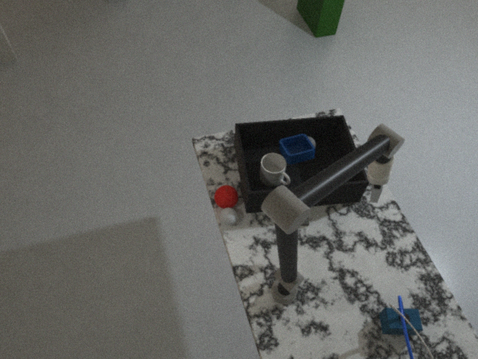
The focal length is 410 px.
Prompt: Judging from the image, how far is the tray at (296, 149) from the ball at (228, 216)? Round it.
Response: Looks like 0.4 metres.

Prompt: How far is the point at (249, 112) beyond the ball at (228, 216) as seen from the camera? Round it.
Response: It's 1.3 metres deeper.

Prompt: Is the point at (299, 342) further away from the camera than the tray at (296, 149)? Reply YES or NO.
Response: NO

Prompt: Give me the depth of the mug at (273, 166). Round it.
Response: About 1.5 metres.

Prompt: Give the depth of the point at (321, 120) relative to the camera. Round it.
Response: It's about 1.5 metres away.

Prompt: Could you estimate how far the point at (246, 155) is from the camera? Round it.
Response: 1.5 metres, roughly.

Prompt: Could you figure out which of the point at (73, 265) and the point at (81, 53) is farther away?
Response: The point at (81, 53) is more distant.

Prompt: I'd like the distance from the camera to the point at (289, 129). Round it.
Response: Roughly 1.5 metres from the viewpoint.

